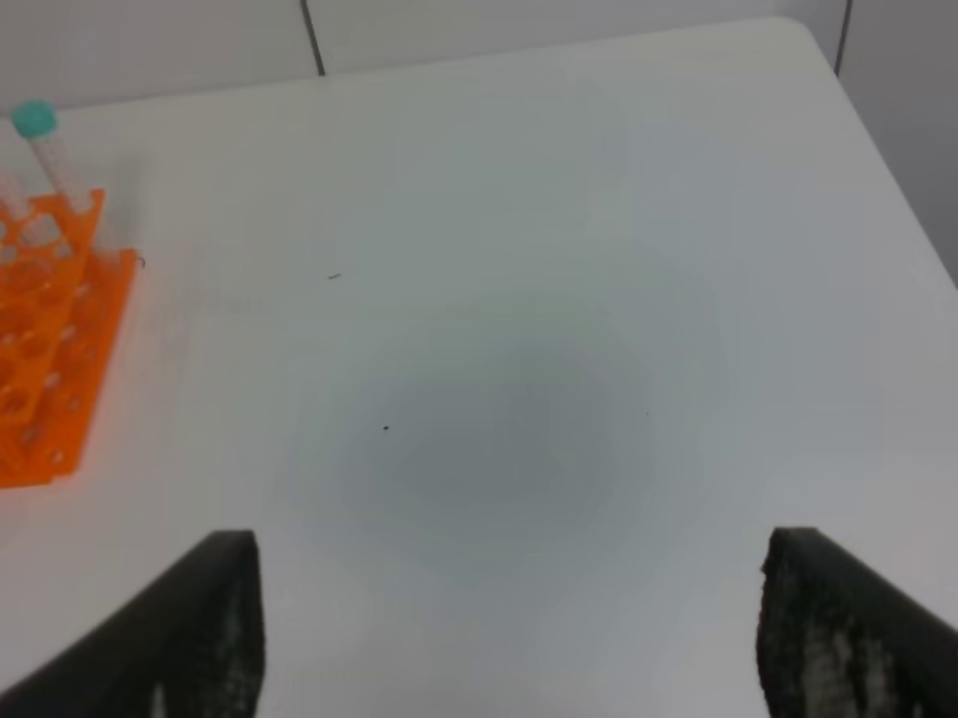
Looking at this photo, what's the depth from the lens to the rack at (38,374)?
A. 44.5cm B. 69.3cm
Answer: A
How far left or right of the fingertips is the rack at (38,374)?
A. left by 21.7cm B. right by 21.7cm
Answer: A
